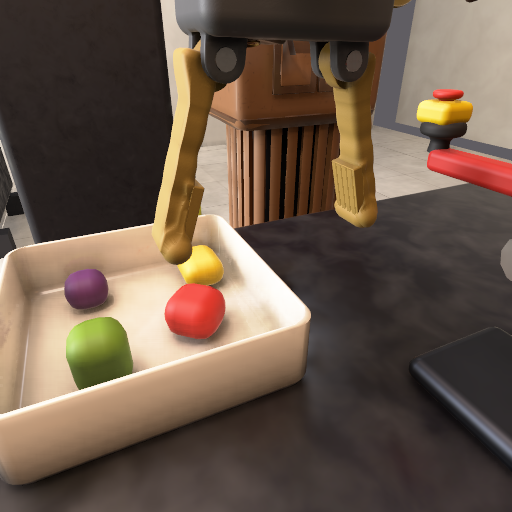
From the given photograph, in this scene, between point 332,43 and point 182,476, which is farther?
point 182,476

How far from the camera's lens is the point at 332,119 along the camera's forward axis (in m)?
0.79

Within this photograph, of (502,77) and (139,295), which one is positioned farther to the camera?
(502,77)

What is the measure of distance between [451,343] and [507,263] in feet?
0.33

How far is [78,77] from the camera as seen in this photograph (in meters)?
1.01

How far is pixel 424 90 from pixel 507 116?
1.29 m

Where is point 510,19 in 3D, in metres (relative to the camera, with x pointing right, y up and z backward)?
(2.749, 2.555, -4.067)

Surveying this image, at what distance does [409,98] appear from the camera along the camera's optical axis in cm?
550.0

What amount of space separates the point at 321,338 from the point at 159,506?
0.528 feet

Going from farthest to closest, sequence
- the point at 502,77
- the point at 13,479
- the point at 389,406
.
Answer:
the point at 502,77 → the point at 389,406 → the point at 13,479

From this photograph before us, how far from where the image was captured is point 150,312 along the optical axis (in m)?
0.32

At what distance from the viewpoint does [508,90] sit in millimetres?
4235

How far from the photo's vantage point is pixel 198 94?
15.6cm

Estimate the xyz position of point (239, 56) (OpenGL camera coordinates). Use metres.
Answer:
(-0.007, 0.082, -0.154)

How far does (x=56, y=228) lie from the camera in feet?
3.82

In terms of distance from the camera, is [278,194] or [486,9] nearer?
[278,194]

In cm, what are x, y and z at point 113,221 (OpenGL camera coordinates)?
(-46.5, 11.3, -122.9)

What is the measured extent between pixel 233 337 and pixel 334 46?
0.671 feet

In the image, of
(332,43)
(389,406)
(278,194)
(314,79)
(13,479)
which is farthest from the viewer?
(278,194)

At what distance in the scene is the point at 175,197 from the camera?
174 mm

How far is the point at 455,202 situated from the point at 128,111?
92.9cm

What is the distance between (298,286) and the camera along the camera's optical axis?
0.36 meters

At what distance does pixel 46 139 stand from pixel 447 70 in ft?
17.41
